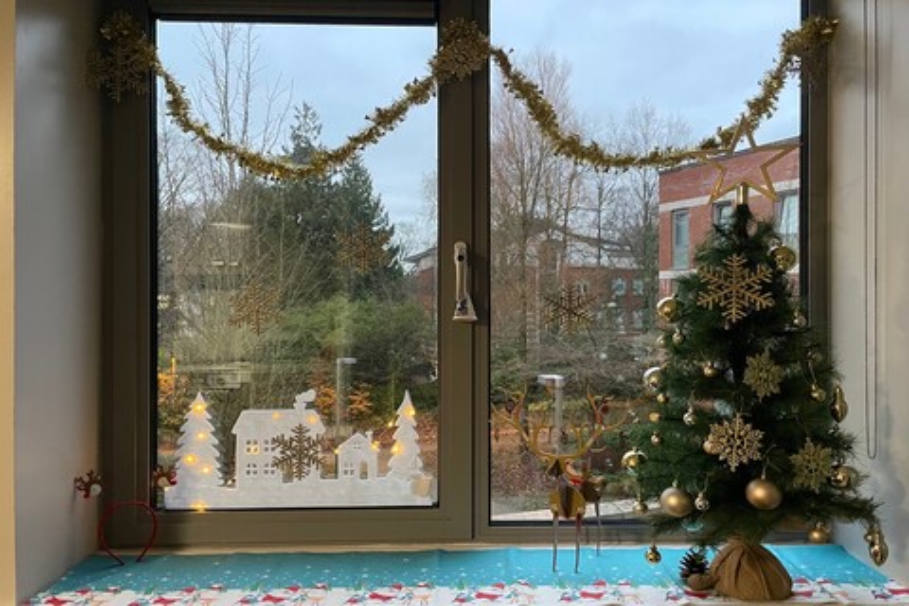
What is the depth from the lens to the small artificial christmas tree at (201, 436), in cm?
190.9
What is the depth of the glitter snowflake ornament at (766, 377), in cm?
150.1
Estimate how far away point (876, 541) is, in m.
1.519
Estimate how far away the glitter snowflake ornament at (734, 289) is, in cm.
152.8
